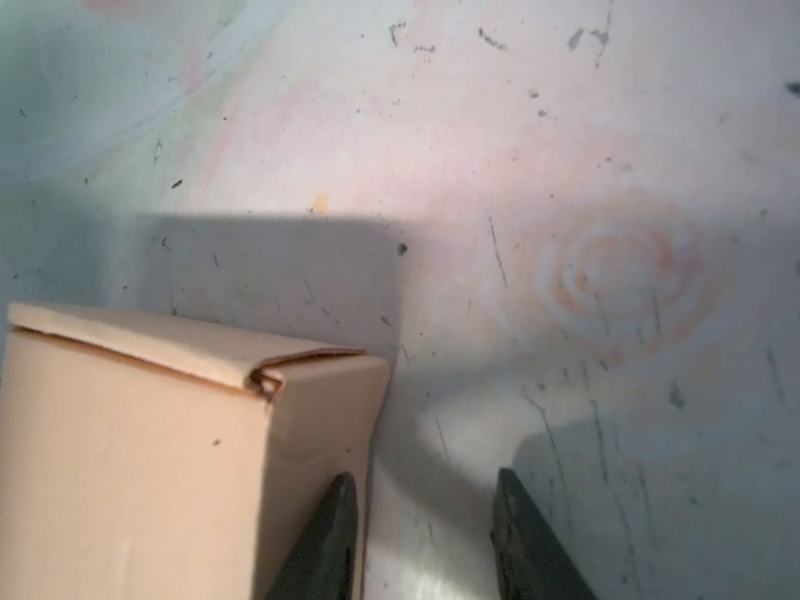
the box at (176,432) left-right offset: left 4.9 cm
